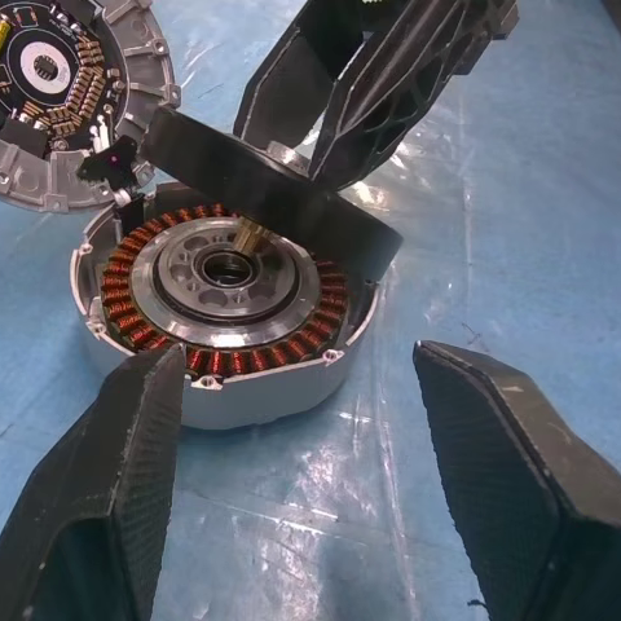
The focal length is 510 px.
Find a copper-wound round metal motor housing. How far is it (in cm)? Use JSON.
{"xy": [268, 324], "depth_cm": 13.9}
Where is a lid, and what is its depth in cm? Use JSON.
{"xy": [16, 89], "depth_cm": 14.8}
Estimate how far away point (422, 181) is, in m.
0.24
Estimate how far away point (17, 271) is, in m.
0.18
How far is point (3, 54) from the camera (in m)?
0.14
